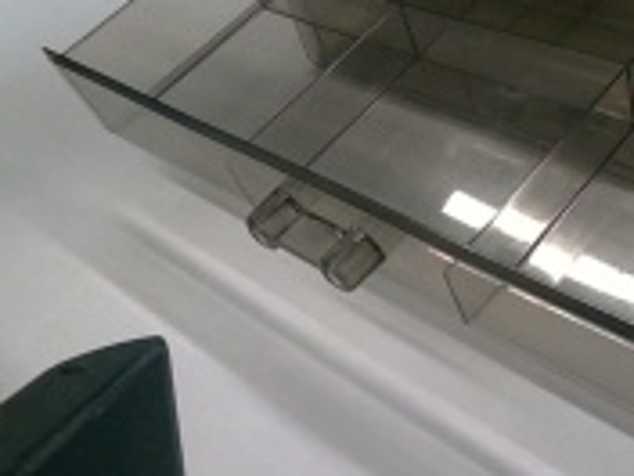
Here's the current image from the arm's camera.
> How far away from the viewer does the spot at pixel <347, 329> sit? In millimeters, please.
212 mm.
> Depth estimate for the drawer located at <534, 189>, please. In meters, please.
0.229 m.
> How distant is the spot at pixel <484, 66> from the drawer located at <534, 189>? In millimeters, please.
40 mm.
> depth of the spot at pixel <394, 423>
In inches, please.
7.3 in.
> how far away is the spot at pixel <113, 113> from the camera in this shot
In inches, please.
10.2 in.
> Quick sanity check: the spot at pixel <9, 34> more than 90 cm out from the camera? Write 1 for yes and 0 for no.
0
